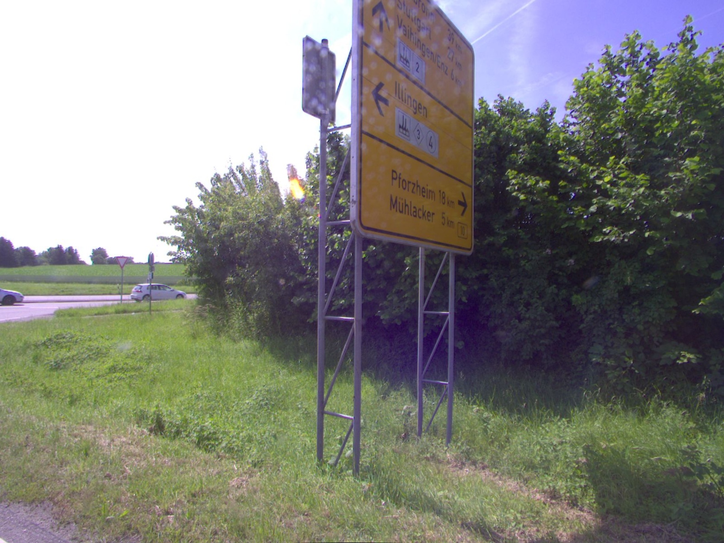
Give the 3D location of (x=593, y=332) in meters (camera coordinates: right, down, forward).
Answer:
(3.52, 0.90, 6.89)

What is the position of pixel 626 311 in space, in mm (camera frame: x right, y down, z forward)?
(3789, 555, 6493)

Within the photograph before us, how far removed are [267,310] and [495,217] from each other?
6240 millimetres

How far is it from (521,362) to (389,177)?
448cm

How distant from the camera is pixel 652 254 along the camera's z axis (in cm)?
582

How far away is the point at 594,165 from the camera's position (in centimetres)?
731

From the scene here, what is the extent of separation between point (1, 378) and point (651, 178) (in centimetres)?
1101

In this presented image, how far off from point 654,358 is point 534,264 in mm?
2039

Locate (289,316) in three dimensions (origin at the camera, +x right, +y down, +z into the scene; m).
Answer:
(-1.87, 1.12, 11.33)

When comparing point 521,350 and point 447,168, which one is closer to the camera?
point 447,168

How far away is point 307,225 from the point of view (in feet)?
26.4

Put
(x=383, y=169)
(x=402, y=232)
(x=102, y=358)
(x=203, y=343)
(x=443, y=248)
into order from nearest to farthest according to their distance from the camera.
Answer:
1. (x=383, y=169)
2. (x=402, y=232)
3. (x=443, y=248)
4. (x=102, y=358)
5. (x=203, y=343)

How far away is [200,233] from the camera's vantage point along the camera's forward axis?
13.4 meters

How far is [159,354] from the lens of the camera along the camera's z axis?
381 inches

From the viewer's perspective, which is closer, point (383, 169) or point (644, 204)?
point (383, 169)

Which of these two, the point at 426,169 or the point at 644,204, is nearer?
the point at 426,169

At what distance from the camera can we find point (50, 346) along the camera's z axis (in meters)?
10.7

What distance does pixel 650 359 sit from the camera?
20.9ft

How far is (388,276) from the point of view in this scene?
8439 millimetres

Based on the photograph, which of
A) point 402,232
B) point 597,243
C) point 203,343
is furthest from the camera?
point 203,343

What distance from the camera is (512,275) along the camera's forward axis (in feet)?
25.1

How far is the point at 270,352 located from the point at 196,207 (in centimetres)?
844

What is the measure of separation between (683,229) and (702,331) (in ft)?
6.83
